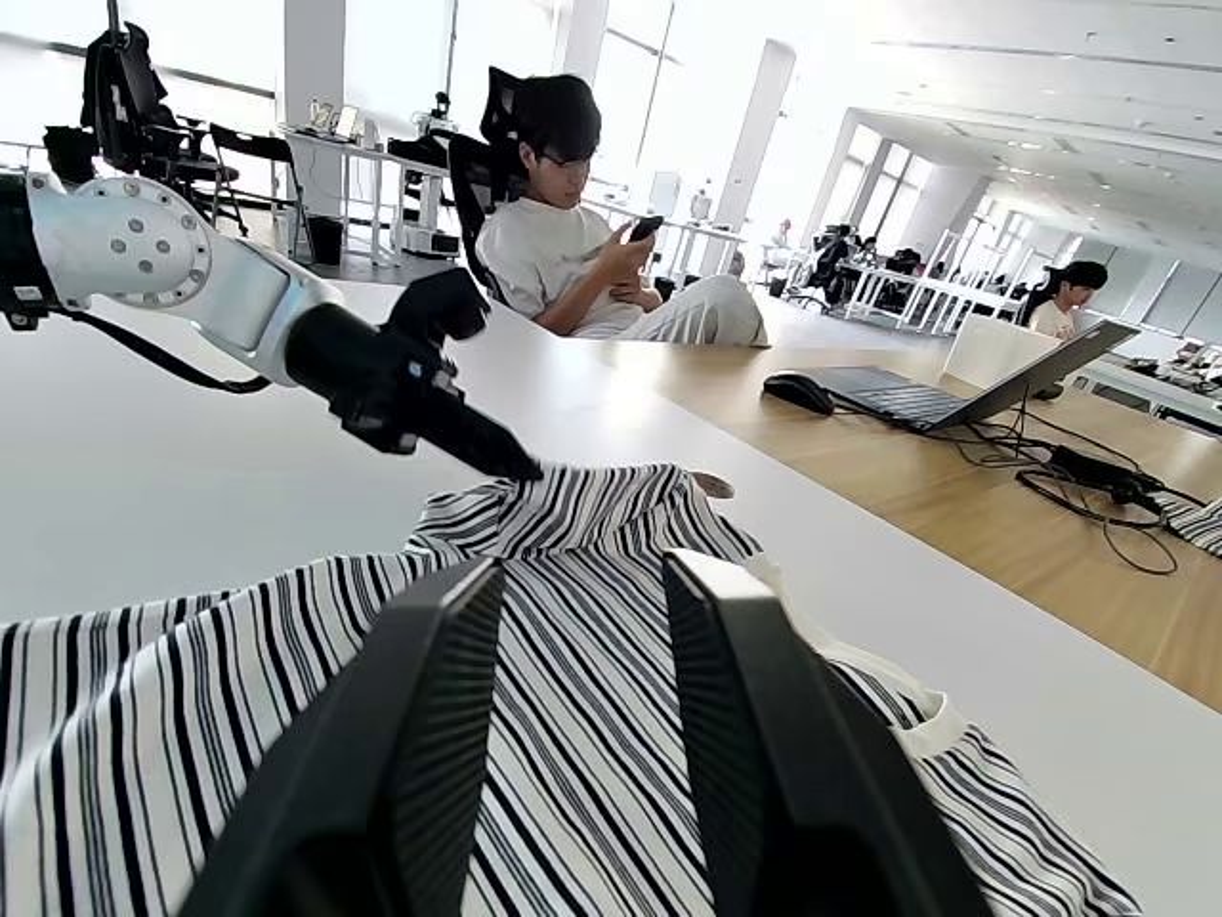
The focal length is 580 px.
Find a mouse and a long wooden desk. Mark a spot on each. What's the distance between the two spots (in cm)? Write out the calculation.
Mouse: at (799, 390), depth ~ 75.9 cm
Long wooden desk: at (917, 528), depth ~ 50.7 cm
Gap across the image ~ 16.9 cm
Depth gap = 75.9 - 50.7 = 25.2 cm
Total distance = sqrt(gap across the image**2 + depth gap**2) = sqrt(16.9**2 + 25.2**2) = 30.3 cm
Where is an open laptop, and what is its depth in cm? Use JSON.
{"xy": [1043, 371], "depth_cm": 83.1}
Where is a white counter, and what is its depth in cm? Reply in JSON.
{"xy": [172, 478], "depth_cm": 33.7}
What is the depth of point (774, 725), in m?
0.061
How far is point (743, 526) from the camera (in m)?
0.425
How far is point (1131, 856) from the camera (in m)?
0.248
